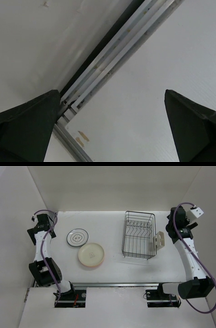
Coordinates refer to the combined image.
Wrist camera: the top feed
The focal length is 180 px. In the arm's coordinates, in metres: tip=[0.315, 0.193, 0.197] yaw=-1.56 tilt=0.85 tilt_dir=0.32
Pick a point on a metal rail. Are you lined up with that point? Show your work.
Metal rail: at (143, 30)
Going straight down, the gripper lands at: (147, 74)
Offset right in the picture ≈ -0.010 m
Offset up in the picture ≈ 0.079 m
Picture right, in the arm's axes = (cos(yaw), sin(yaw)) = (cos(-1.56), sin(-1.56)) = (0.011, -1.000)
Picture up, in the arm's axes = (-sin(yaw), cos(yaw)) = (1.000, 0.011)
Move = offset right × picture right + offset up × picture up = -0.010 × (0.011, -1.000) + 0.079 × (1.000, 0.011) = (0.079, 0.011) m
Goal = tip + move = (0.315, 0.193) + (0.079, 0.011) = (0.394, 0.204) m
Distance to move = √(0.079² + 0.011²) = 0.080 m
Lined up (within 0.02 m)? 0.080 ≥ 0.02, so no
